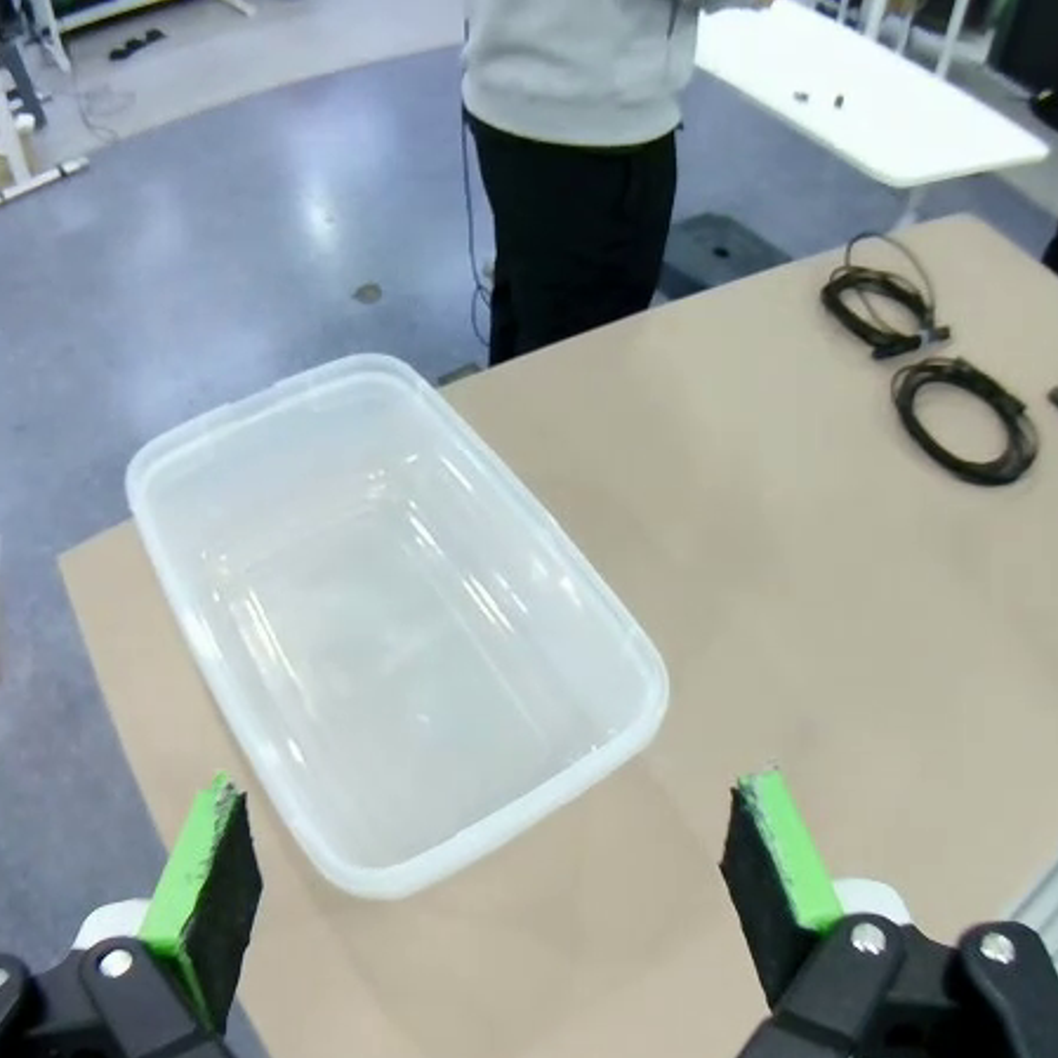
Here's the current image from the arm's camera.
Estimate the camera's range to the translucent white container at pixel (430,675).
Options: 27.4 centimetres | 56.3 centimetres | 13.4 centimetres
56.3 centimetres
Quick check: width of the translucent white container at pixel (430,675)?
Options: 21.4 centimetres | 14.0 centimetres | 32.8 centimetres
21.4 centimetres
